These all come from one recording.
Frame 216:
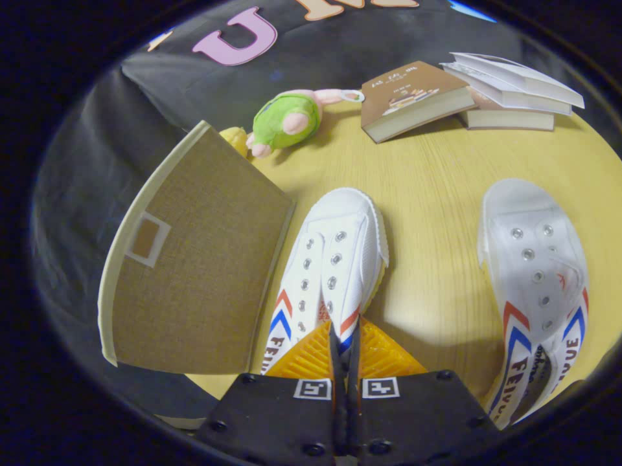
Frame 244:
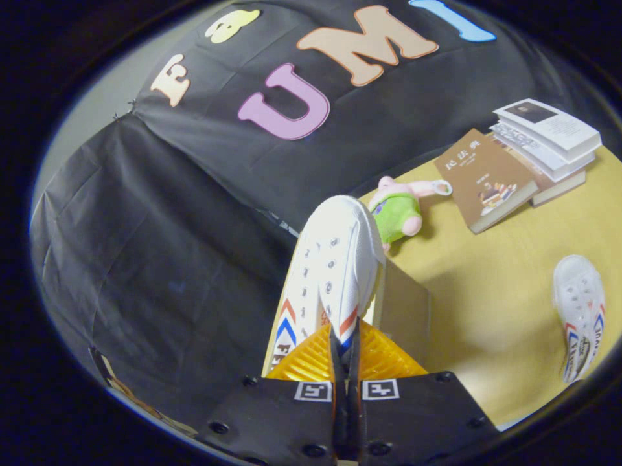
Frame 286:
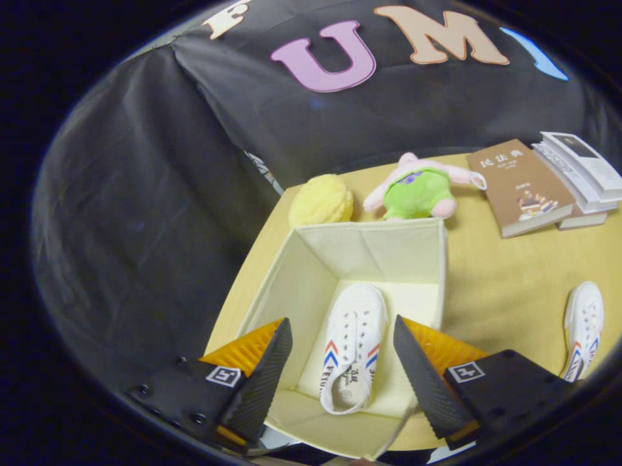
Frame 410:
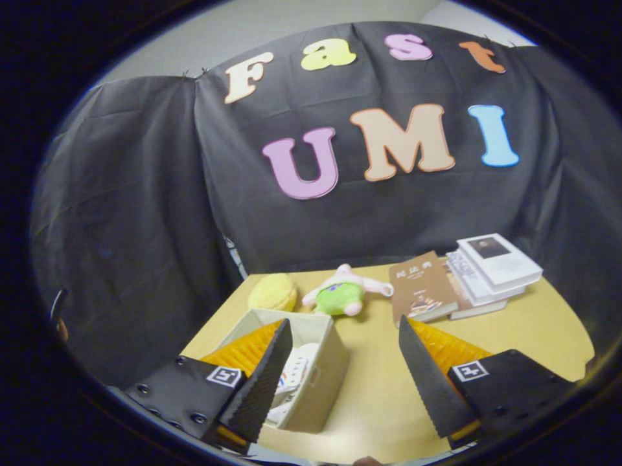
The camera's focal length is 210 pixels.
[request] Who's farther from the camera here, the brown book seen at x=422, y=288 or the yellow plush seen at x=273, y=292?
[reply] yellow plush
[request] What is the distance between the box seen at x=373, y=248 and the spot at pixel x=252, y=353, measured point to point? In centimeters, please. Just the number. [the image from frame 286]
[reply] 20.9
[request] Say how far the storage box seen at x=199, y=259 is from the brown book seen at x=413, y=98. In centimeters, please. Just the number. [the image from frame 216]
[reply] 32.8
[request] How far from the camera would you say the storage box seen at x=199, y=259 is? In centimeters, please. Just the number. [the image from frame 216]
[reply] 17.6
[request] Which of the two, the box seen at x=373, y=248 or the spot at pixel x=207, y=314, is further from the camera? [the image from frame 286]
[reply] spot at pixel x=207, y=314
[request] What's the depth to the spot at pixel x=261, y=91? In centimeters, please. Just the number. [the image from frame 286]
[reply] 58.6
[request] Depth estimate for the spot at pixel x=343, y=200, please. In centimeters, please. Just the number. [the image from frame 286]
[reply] 45.5
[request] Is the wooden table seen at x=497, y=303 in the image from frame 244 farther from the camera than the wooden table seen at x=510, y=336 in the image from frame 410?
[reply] No.
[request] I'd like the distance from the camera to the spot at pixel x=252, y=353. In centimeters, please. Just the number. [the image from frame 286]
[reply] 9.3
